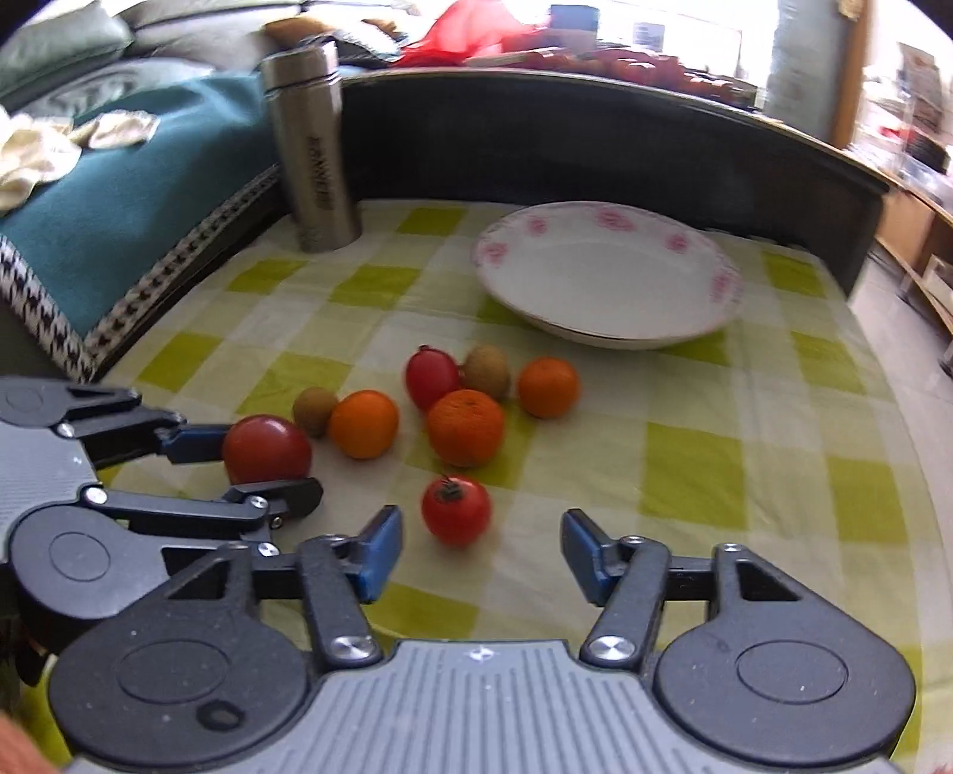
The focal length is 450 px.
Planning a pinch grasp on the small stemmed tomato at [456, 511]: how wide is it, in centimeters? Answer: ~2.9 centimeters.
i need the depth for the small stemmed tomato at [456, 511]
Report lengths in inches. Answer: ~6.5 inches.
